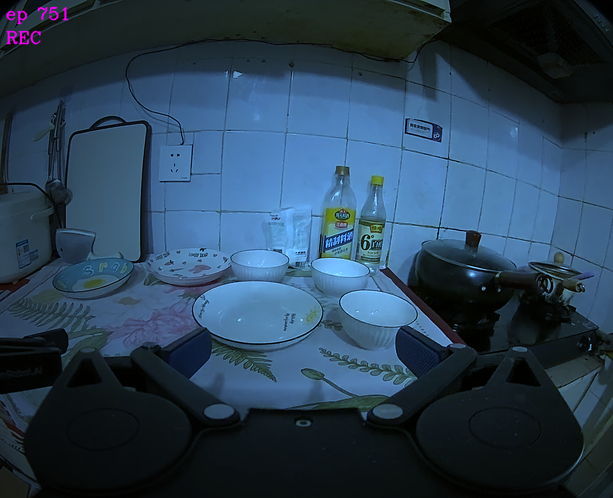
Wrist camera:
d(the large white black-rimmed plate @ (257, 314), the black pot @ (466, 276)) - 40.7 centimetres
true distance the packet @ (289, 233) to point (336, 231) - 11.1 centimetres
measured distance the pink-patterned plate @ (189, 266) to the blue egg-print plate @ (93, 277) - 23.9 centimetres
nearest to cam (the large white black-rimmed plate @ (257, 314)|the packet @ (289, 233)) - The large white black-rimmed plate
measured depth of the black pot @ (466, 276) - 50.3 centimetres
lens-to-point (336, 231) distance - 66.1 centimetres
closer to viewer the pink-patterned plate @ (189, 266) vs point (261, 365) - Point (261, 365)
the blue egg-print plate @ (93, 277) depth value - 51.9 centimetres
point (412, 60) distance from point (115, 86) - 80.4 centimetres
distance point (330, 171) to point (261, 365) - 50.0 centimetres
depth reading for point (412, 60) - 58.4 centimetres
